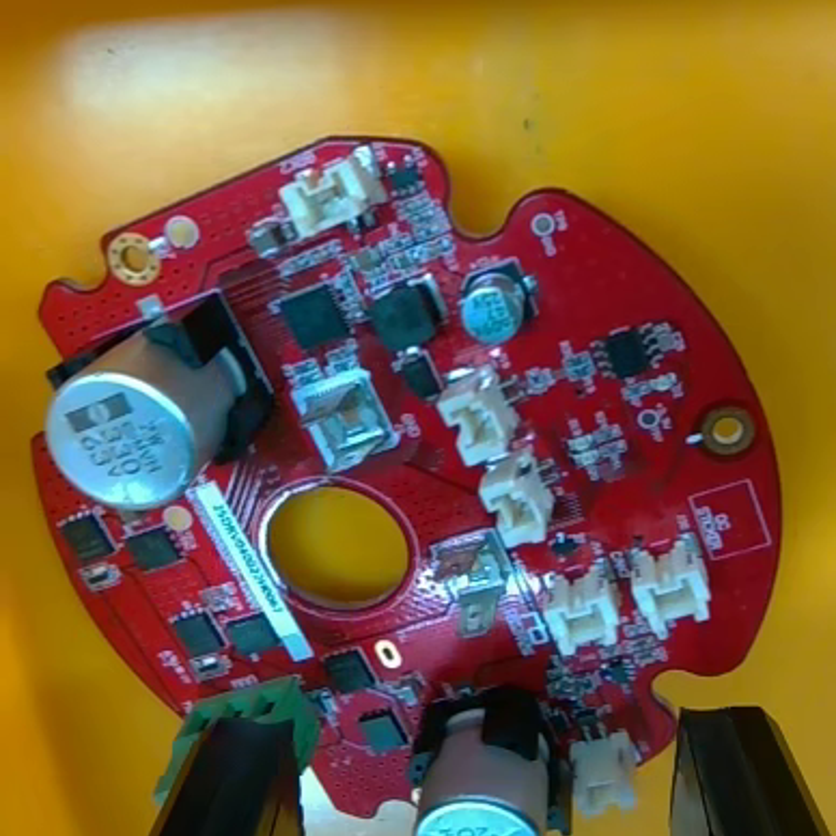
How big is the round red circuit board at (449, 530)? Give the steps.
Actual span ≈ 9.1 cm
Opposite edges: (198, 196), (634, 777)
Span in pixels = √((634 − 198)² + (777 − 196)²) = 726 px
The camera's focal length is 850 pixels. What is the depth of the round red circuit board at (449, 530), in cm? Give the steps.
Depth = focal length × actual span / span in pixels = 850 × 9.1 / 726 = 10.7 cm
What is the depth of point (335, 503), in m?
0.11
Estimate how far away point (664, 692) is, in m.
0.12
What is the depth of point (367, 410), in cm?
9.8
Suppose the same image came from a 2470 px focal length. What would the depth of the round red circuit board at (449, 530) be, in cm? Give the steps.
Depth = focal length × actual span / span in pixels = 2470 × 9.1 / 726 = 31.0 cm
